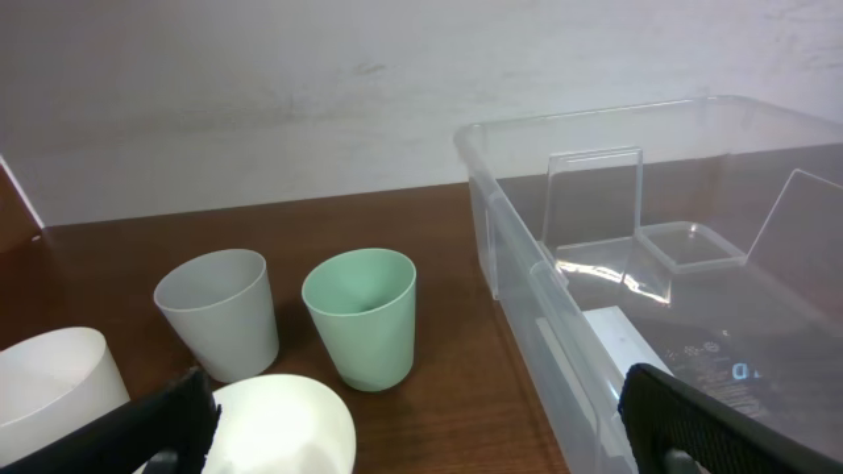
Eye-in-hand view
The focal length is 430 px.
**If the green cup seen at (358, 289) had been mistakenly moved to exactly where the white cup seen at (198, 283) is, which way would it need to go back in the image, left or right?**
Right

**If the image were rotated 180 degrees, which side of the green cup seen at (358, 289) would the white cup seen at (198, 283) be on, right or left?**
Right

